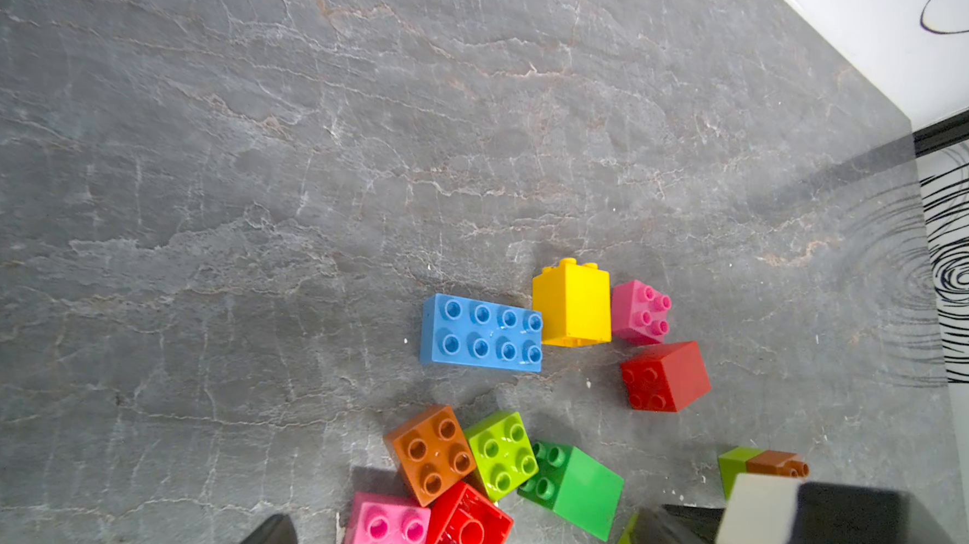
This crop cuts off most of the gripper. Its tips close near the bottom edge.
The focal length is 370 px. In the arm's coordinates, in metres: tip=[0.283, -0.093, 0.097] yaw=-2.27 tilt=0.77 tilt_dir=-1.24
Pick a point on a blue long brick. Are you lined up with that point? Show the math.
Blue long brick: at (482, 333)
Going straight down, the gripper lands at: (375, 471)
Error right in the image ~ 0.047 m
Error up in the image ~ 0.062 m
Image right, in the arm's axes = (cos(yaw), sin(yaw)) = (cos(-2.27), sin(-2.27)) = (-0.644, -0.765)
Image up, in the arm's axes = (-sin(yaw), cos(yaw)) = (0.765, -0.644)
Move = error right * image right + error up * image up = 0.047 * (-0.644, -0.765) + 0.062 * (0.765, -0.644) = (0.017, -0.076) m
New position = tip + move = (0.283, -0.093) + (0.017, -0.076) = (0.300, -0.169) m
Distance to move = sqrt(0.017**2 + (-0.076)**2) = 0.078 m
Lined up (within 0.02 m)? 0.078 >= 0.02, so no
